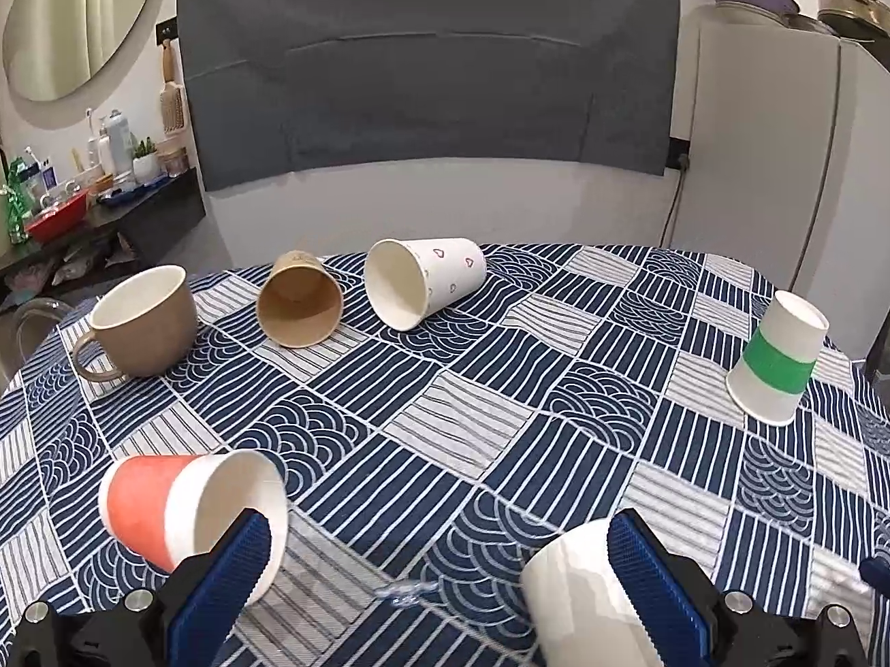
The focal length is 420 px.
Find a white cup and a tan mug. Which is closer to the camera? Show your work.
White cup: at (412, 278), depth ≈ 32.7 cm
Tan mug: at (144, 321), depth ≈ 26.8 cm
Depths: 26.8 < 32.7
Answer: tan mug
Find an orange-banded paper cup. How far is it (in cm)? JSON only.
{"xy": [167, 506], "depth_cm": 14.8}
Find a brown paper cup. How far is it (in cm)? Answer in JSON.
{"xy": [299, 306], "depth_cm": 34.9}
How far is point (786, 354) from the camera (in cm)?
23.3
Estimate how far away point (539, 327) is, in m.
0.353
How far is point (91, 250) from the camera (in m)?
0.658
